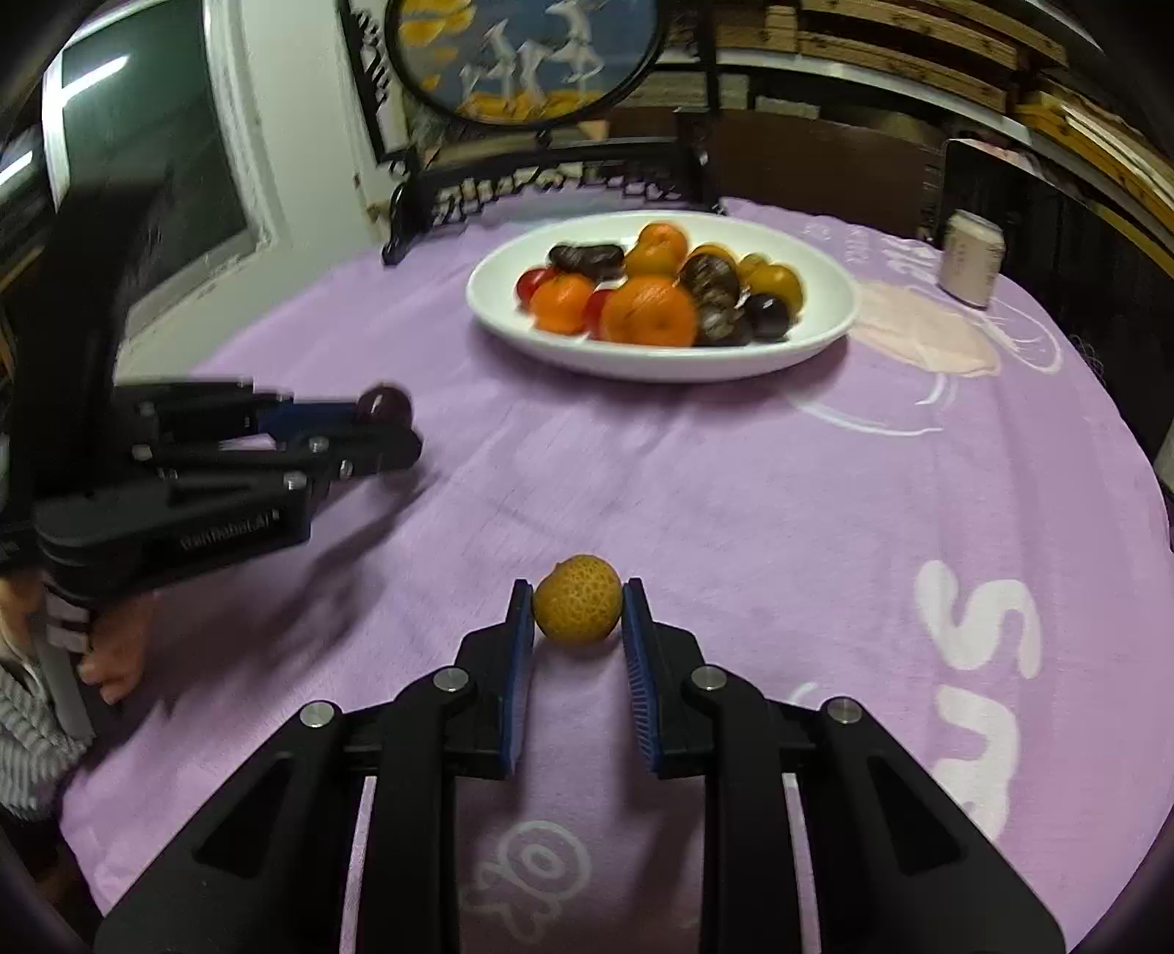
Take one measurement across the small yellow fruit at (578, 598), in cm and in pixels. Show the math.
Real span: about 2.5 cm
Edges: (578, 555), (578, 645)
Span in the image = 645 - 555 = 90 px
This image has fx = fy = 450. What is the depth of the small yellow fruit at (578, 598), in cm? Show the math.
Distance from the camera = focal length * real span / span in the image = 450 * 2.5 / 90 = 12.5 cm
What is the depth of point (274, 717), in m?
0.119
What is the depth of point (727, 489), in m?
0.175
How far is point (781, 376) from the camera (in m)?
0.225
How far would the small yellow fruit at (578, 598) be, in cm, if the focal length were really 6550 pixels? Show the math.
Distance from the camera = focal length * real span / span in the image = 6550 * 2.5 / 90 = 181.9 cm
